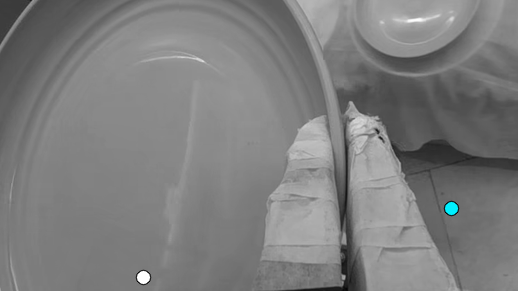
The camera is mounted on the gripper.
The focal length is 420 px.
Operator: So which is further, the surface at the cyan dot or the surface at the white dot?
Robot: surface at the cyan dot
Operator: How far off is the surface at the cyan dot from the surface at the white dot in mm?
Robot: 1008
